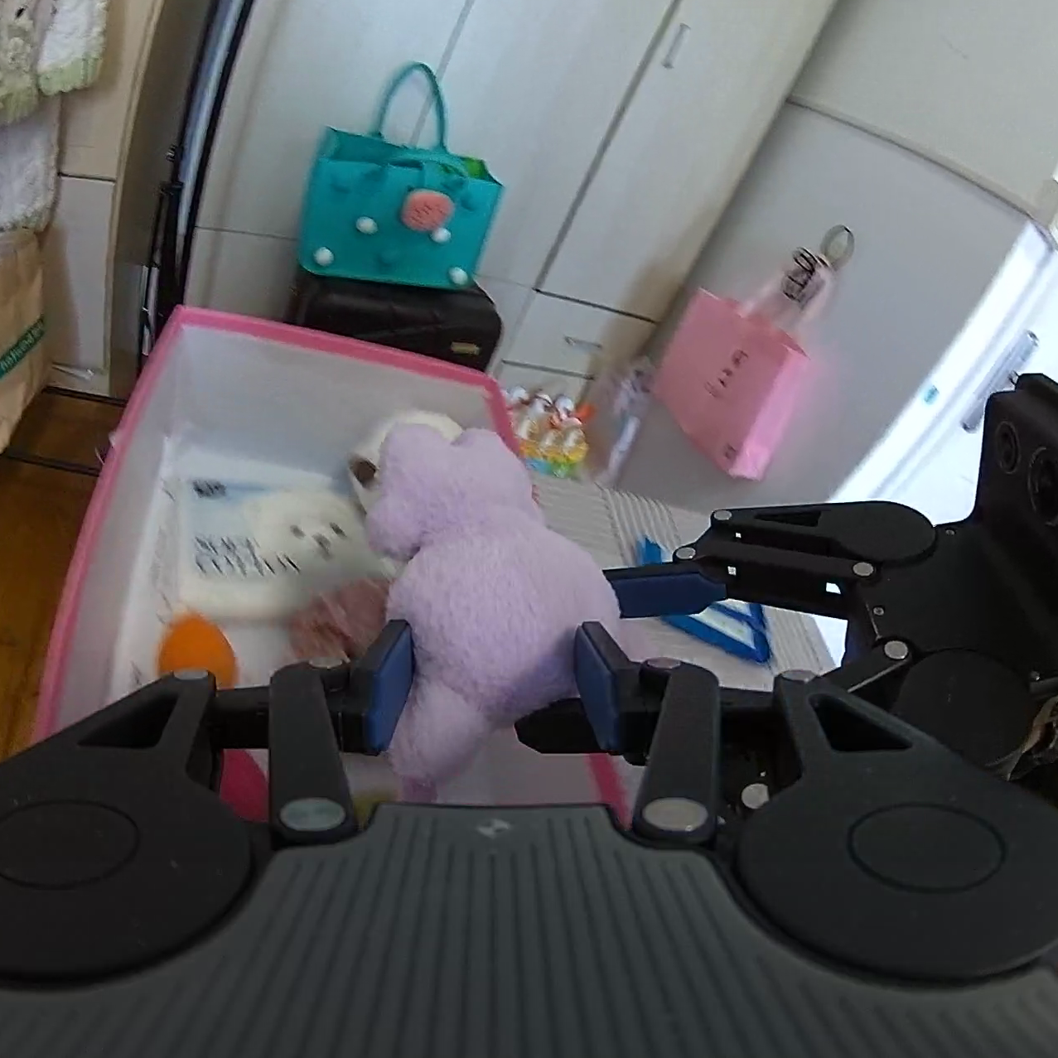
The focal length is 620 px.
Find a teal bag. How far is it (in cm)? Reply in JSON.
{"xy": [392, 214], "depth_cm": 85.7}
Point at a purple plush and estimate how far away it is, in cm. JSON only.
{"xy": [493, 592], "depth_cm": 16.1}
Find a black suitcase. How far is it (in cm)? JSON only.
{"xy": [456, 326], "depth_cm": 99.8}
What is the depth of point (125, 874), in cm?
4.2
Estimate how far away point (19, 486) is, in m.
0.968
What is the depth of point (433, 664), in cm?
15.3
